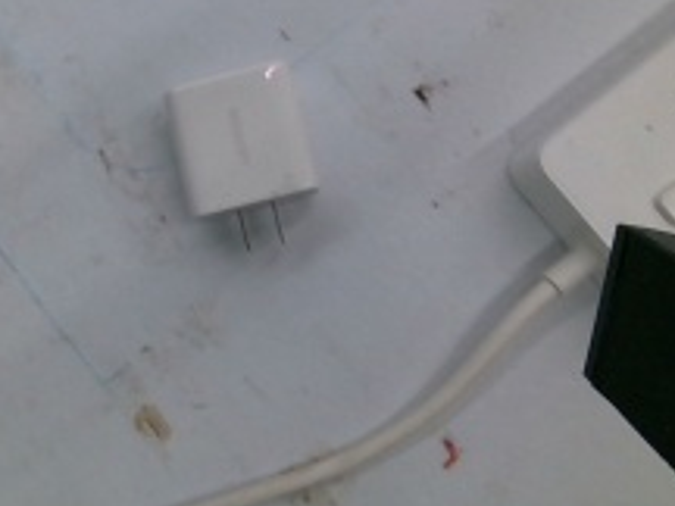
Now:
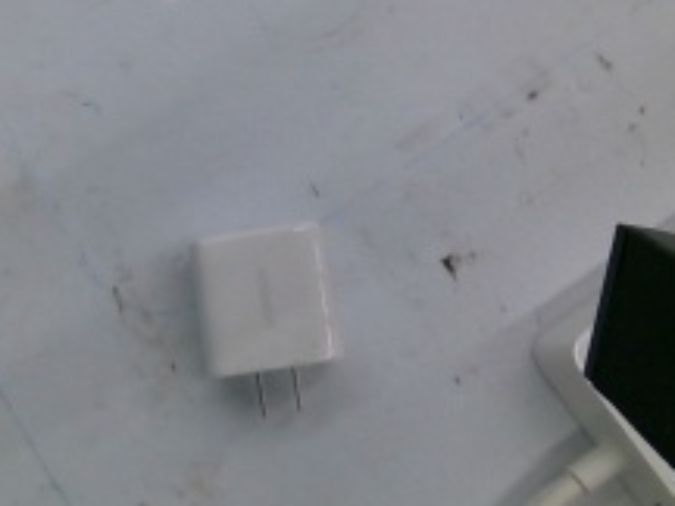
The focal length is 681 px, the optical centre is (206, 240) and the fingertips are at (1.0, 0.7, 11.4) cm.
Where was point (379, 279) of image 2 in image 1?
[353, 115]
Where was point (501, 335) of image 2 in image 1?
[476, 158]
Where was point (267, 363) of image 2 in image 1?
[245, 198]
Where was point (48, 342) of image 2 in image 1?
[44, 207]
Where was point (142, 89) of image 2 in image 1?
out of view
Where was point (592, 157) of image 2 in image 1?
out of view
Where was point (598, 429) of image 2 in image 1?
[573, 237]
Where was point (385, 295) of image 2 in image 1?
[360, 129]
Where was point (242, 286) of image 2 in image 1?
[217, 130]
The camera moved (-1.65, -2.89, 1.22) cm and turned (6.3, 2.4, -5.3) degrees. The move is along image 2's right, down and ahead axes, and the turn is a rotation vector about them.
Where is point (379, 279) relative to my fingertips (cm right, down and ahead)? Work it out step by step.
Match in image 1: (353, 115)
Lens distortion: small
Corrected for the turn = (353, 115) rotated by (-6.3, -2.4, 5.3) degrees = (329, 204)
Parallax in y = 204 - 279 = -75 px
Pixels from centre = 204 - 240 = -36 px
Depth = (focal length × move down - pixels from centre × move ahead) / parallax = (681 × (-2.89) - (-36) × 1.22) / (-75) = (-1968.09 - (-43.92)) / (-75) = -1924.17 / (-75) = 25.7 cm
Right of the camera = (x - centre x) × depth / focal length = (379 - 206) × 25.7 / 681 = 6.5 cm
Down from the camera = (y - centre y) × depth / focal length = (279 - 240) × 25.7 / 681 = 1.5 cm
Offset = (right, down, depth) - fingertips = (6.5, 1.5, 25.7) - (1.0, 0.7, 11.4) = (5.5, 0.8, 14.3) cm
Between the fingers? no
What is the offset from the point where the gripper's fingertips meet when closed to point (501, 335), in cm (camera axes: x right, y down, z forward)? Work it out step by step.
Match in image 1: (476, 158)
Lens distortion: small
Corrected for the turn = (476, 158) rotated by (-6.3, -2.4, 5.3) degrees = (445, 257)
Parallax in y = 257 - 335 = -78 px
Pixels from centre = 257 - 240 = 17 px
Depth = (focal length × move down - pixels from centre × move ahead) / parallax = (681 × (-2.89) - 17 × 1.22) / (-78) = (-1968.09 - 20.74) / (-78) = -1988.83 / (-78) = 25.5 cm
Right of the camera = (x - centre x) × depth / focal length = (501 - 206) × 25.5 / 681 = 11.0 cm
Down from the camera = (y - centre y) × depth / focal length = (335 - 240) × 25.5 / 681 = 3.6 cm
Offset = (right, down, depth) - fingertips = (11.0, 3.6, 25.5) - (1.0, 0.7, 11.4) = (10.0, 2.9, 14.1) cm
Between the fingers? no
